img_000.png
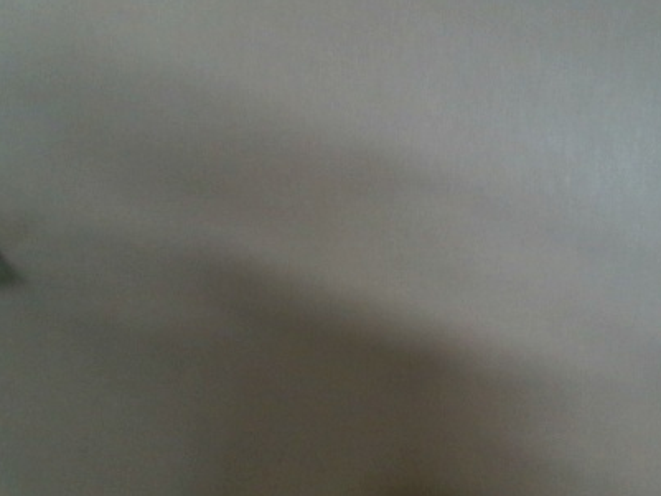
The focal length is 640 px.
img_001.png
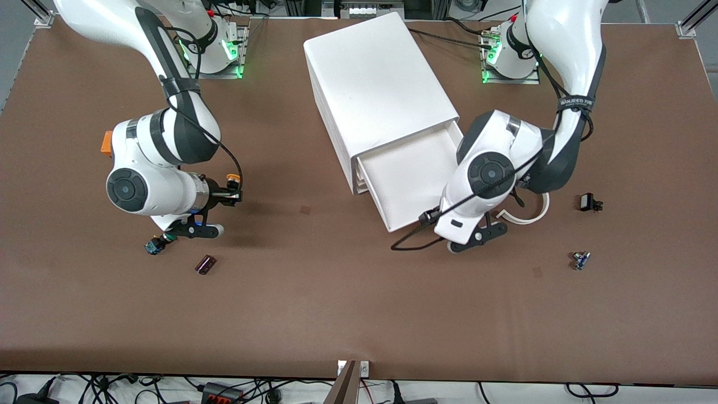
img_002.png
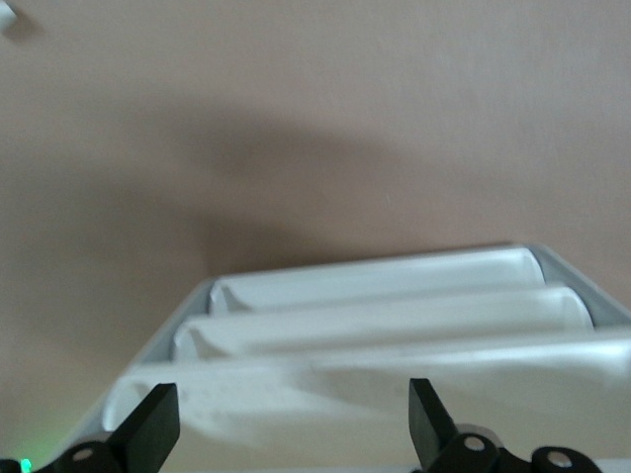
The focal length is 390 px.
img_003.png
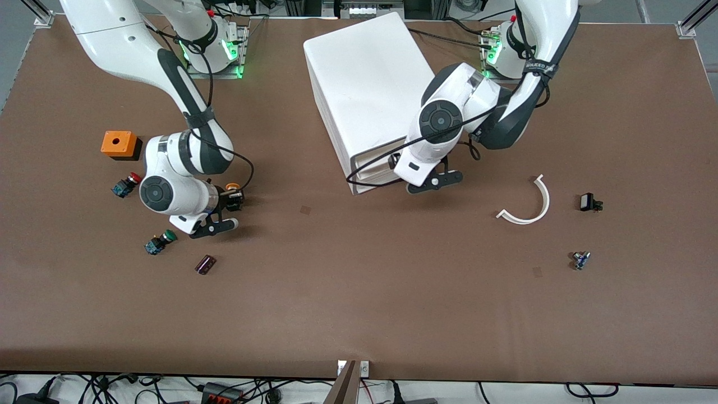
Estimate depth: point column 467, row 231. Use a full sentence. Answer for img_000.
Point column 467, row 231 lies at roughly 32.4 cm from the camera.
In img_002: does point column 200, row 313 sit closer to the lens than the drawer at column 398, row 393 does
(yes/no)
no
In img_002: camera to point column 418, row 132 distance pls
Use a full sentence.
The image puts point column 418, row 132 at a depth of 28.8 cm.
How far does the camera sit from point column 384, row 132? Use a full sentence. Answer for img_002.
The estimated depth of point column 384, row 132 from the camera is 29.1 cm.
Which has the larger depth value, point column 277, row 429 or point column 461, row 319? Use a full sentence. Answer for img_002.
Of point column 277, row 429 and point column 461, row 319, the one farther from the camera is point column 461, row 319.
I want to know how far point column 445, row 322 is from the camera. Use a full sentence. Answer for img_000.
The camera is separated from point column 445, row 322 by 33.2 cm.
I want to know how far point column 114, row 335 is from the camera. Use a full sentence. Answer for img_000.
The range from the camera to point column 114, row 335 is 35.1 cm.
